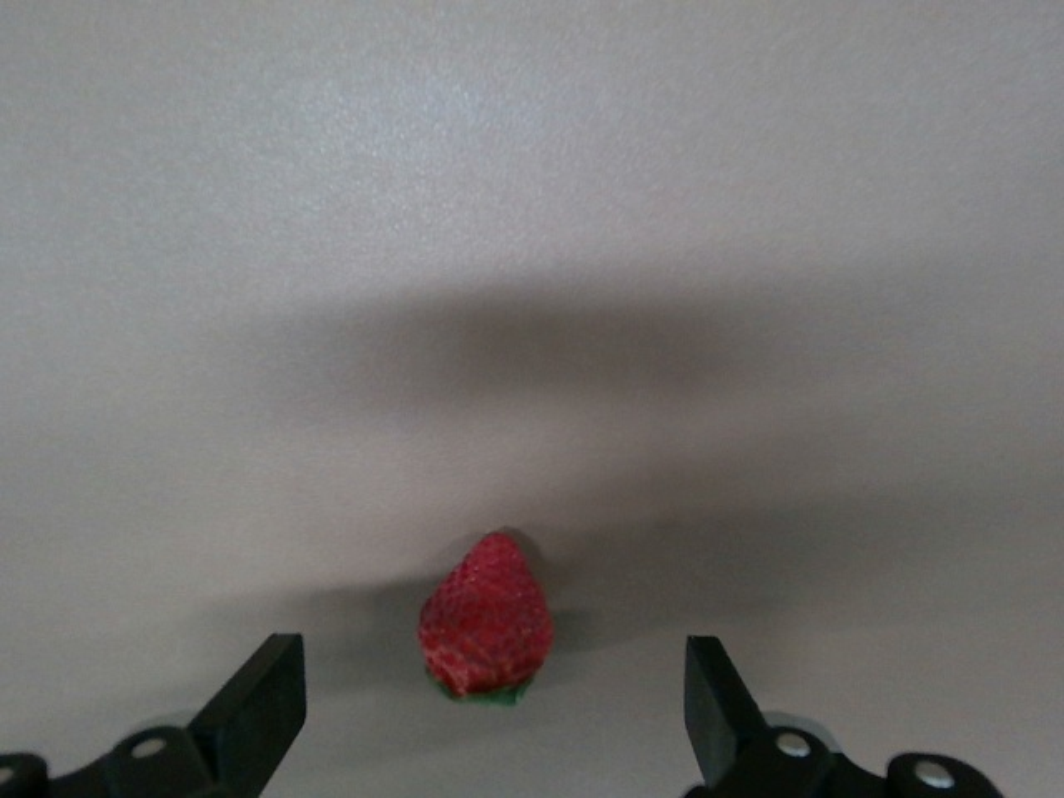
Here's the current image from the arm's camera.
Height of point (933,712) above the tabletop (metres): 0.00
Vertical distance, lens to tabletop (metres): 0.15
